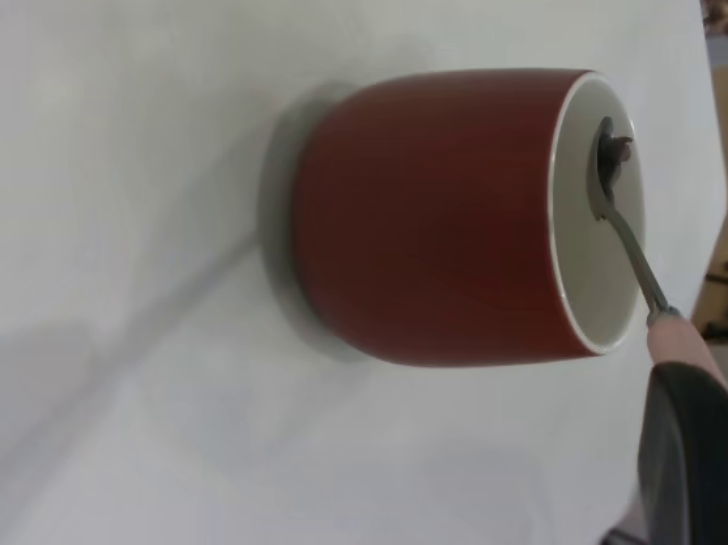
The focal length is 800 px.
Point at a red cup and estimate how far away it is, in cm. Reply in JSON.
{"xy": [431, 217], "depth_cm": 21.7}
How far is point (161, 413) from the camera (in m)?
0.213
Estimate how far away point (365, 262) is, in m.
0.230
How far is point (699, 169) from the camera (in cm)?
73.0
